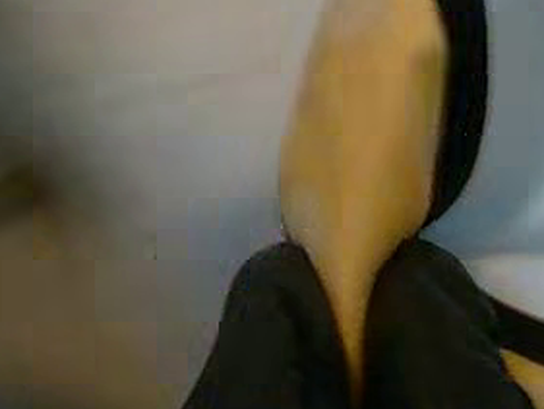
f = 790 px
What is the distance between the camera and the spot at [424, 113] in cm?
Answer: 8.6 centimeters
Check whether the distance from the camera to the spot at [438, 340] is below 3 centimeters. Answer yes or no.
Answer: no
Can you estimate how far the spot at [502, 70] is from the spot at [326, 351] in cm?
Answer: 4.6 centimeters
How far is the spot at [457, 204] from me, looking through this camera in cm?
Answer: 10.0 centimeters
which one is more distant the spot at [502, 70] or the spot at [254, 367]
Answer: the spot at [502, 70]
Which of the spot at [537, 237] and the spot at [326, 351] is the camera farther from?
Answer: the spot at [537, 237]
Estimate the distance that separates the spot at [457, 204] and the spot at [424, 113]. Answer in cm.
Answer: 1.8 centimeters
